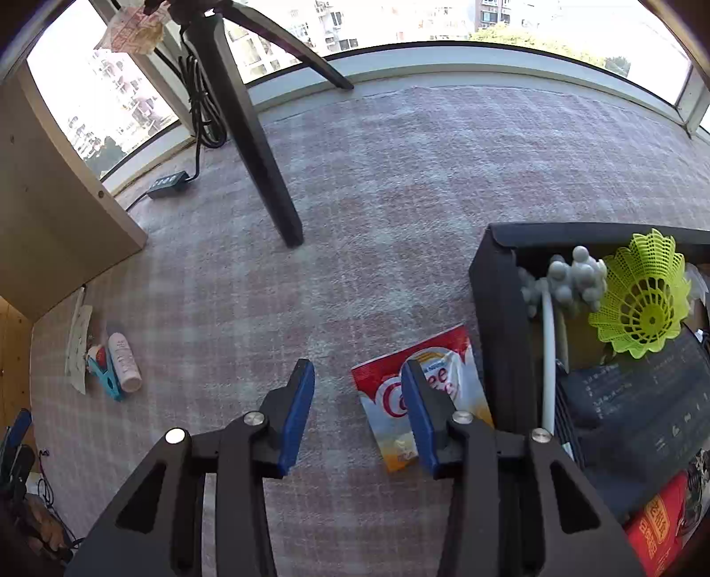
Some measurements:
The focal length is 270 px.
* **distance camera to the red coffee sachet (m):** 0.123
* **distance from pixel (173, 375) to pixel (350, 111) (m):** 0.247
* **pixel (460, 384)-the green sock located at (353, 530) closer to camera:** not in this picture
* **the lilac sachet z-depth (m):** lilac sachet not found
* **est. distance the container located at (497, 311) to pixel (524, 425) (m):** 0.044
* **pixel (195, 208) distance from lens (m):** 0.194
